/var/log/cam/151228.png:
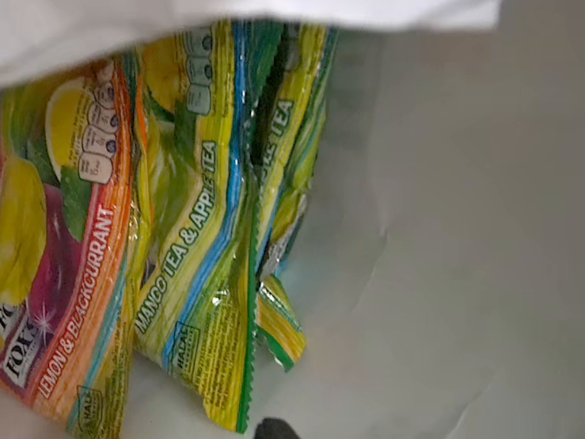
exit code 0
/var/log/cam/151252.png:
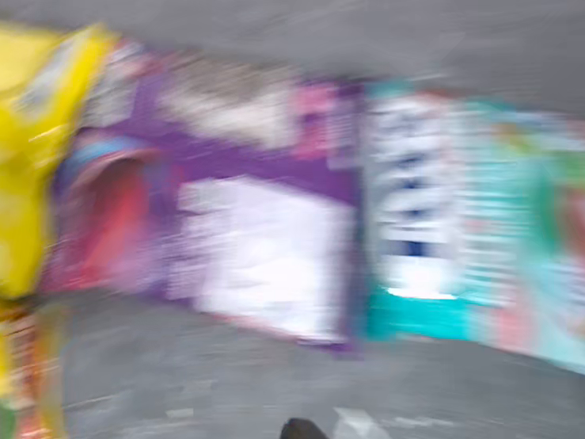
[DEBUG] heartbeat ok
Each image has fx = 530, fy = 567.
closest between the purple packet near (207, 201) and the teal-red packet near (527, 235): the purple packet
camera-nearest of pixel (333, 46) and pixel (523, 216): pixel (523, 216)
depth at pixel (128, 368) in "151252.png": 24 centimeters
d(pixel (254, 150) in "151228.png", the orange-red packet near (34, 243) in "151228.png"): 8 centimeters
